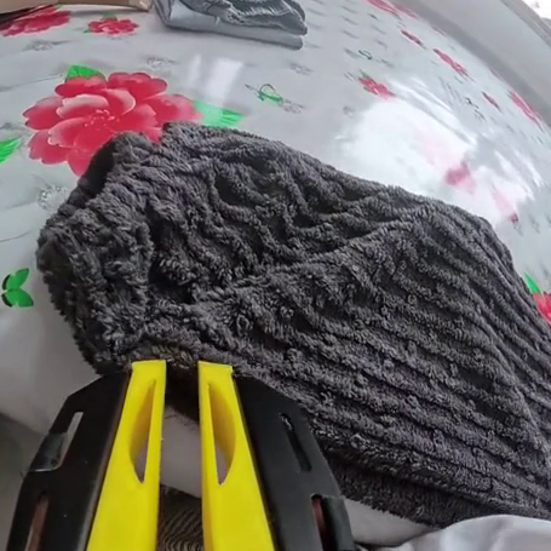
sensor-to-surface at (376, 411) distance = 0.245 metres
camera range to the surface at (41, 296) = 0.217 metres
distance camera to the surface at (366, 443) = 0.225 metres
